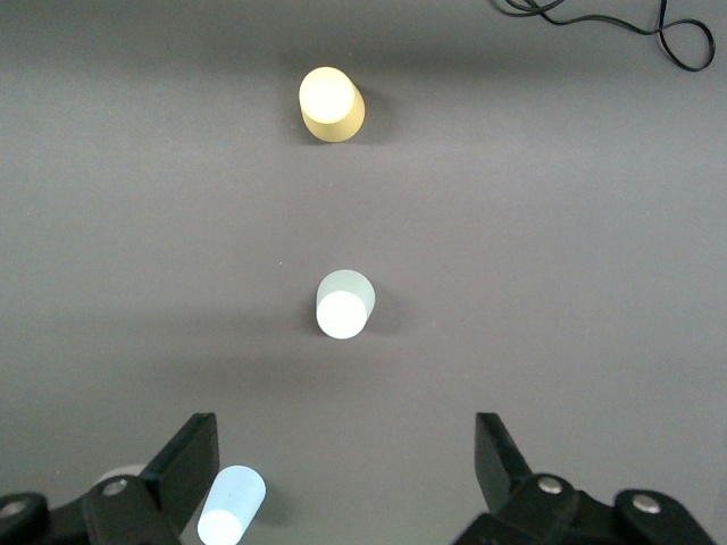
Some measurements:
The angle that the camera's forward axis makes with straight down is 10 degrees.
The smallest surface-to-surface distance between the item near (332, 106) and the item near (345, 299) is 15.4 cm.
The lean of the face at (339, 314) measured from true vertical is 85 degrees.
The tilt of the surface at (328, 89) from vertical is 88 degrees.
